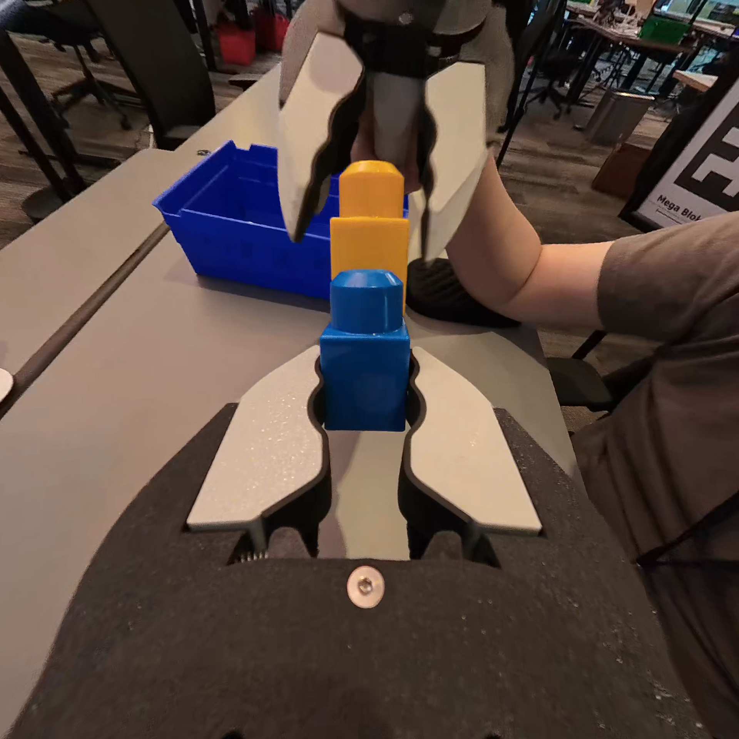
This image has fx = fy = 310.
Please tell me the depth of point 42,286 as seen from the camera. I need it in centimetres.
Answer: 39.3cm, roughly.
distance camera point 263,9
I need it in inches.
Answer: It's 145.6in away.
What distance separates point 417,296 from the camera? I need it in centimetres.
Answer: Maybe 43.9cm.
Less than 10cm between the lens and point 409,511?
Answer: Yes
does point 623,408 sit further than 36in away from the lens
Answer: No
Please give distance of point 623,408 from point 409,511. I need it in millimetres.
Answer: The distance is about 410mm.
